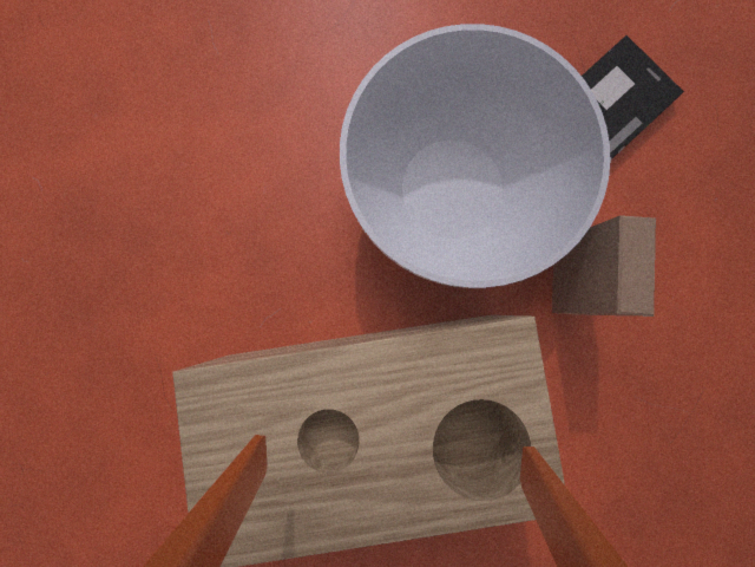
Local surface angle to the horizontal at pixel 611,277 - 90 degrees
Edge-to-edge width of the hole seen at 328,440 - 0.02 m
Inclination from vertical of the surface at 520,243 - 35 degrees
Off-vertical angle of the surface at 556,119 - 22 degrees
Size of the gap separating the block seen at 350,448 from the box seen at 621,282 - 0.03 m
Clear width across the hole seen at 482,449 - 0.03 m
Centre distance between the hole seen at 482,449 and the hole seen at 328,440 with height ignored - 0.05 m
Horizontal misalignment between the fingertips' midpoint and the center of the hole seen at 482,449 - 0.03 m
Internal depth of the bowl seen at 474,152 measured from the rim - 0.04 m
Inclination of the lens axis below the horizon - 86 degrees
